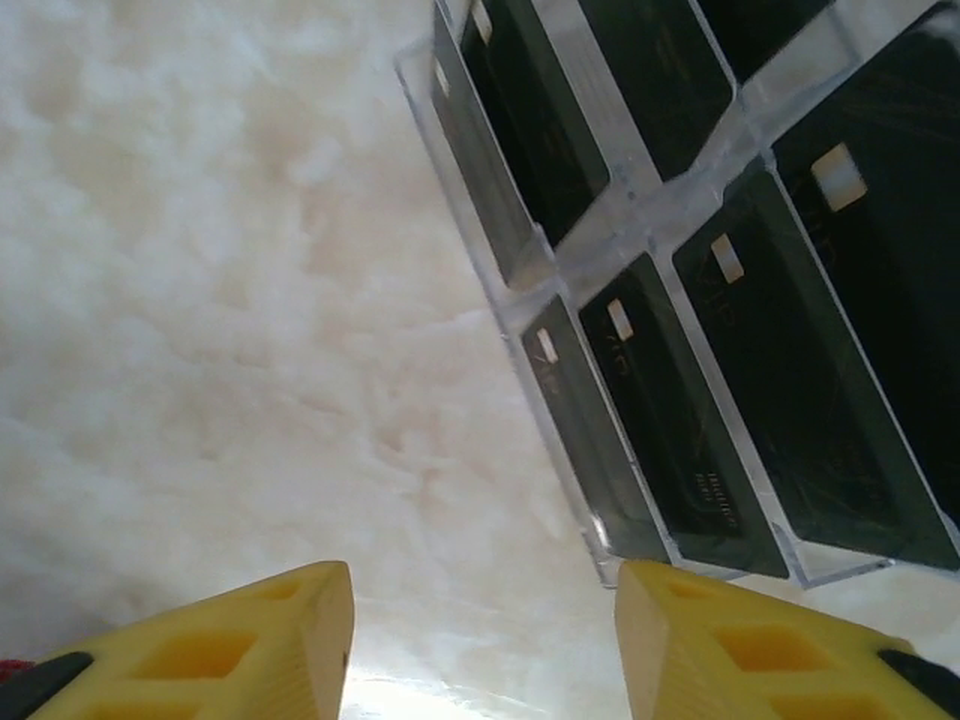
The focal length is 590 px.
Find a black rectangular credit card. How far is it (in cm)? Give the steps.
Location: (848, 483)
Endpoints: (717, 215), (883, 556)
Size in pixels = sqrt((883 - 717)^2 + (556 - 215)^2) = 379 px
True size: about 8.2 cm
Distance from the camera = focal length * true size / size in pixels = 590 * 8.2 / 379 = 12.8 cm
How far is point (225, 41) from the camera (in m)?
0.267
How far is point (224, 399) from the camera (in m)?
0.258
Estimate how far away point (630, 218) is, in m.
0.165
